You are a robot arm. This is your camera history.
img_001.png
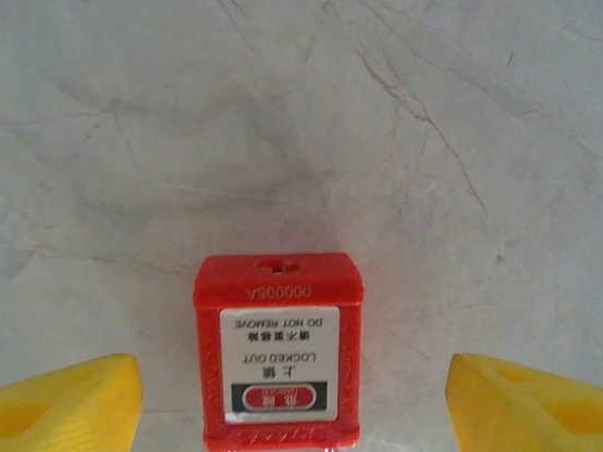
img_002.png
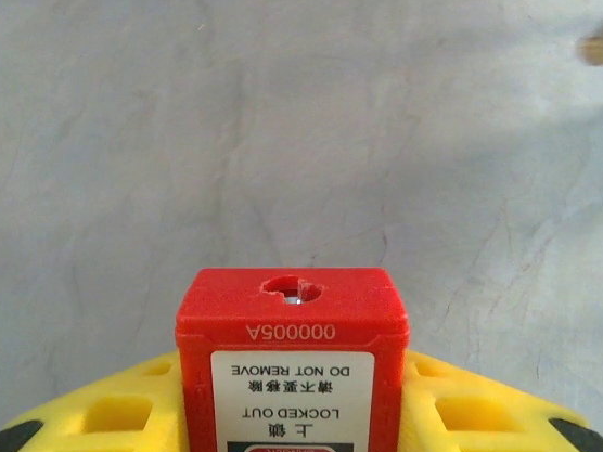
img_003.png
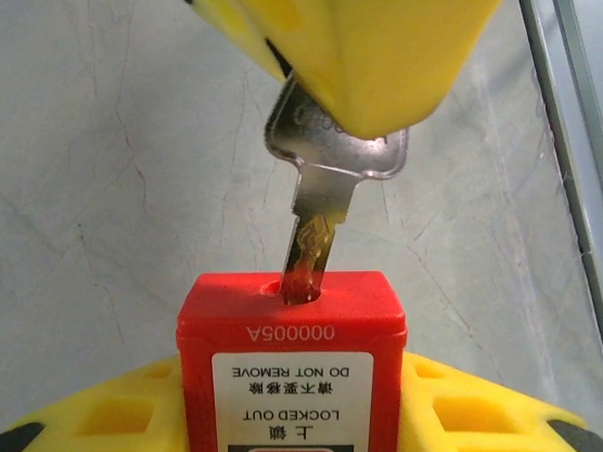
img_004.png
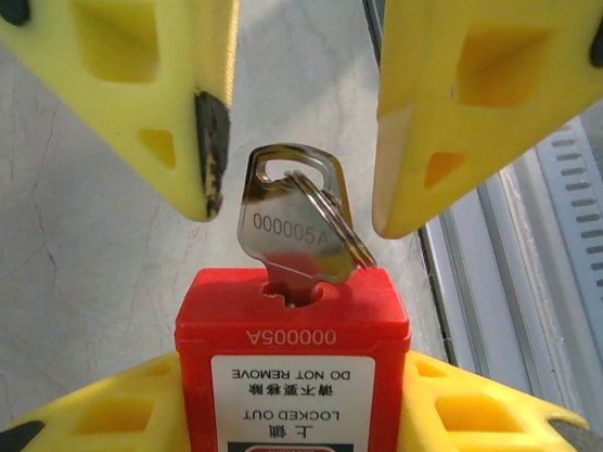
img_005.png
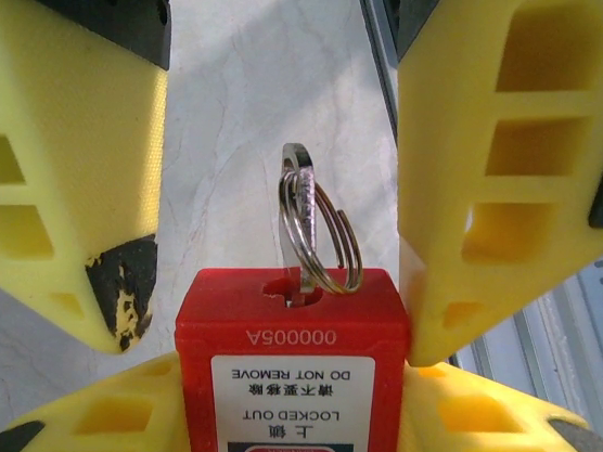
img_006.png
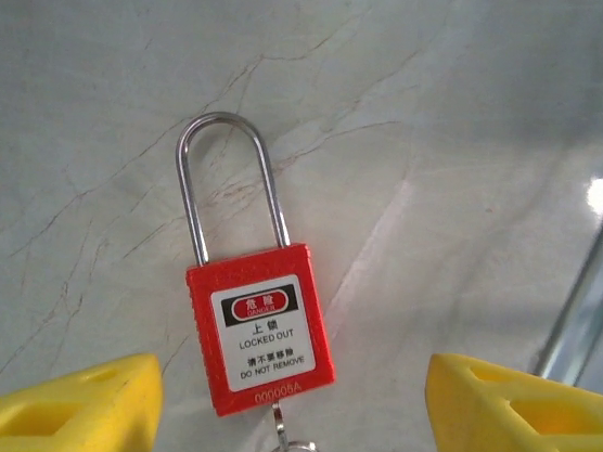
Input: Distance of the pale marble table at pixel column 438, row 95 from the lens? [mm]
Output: 167
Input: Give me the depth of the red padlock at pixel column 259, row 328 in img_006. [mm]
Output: 129
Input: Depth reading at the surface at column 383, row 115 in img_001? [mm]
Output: 107
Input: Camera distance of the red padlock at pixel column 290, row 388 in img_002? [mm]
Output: 70
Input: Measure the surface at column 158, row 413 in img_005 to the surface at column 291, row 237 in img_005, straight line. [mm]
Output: 34
